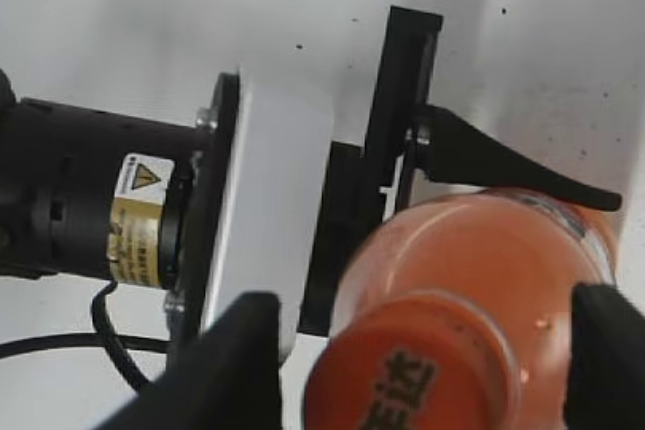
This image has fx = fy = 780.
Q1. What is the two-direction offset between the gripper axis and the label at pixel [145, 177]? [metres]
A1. 0.082 metres to the left / 0.024 metres down

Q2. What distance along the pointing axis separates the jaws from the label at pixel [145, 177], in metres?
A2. 0.119 metres

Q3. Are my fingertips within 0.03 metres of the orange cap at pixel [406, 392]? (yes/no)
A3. Yes

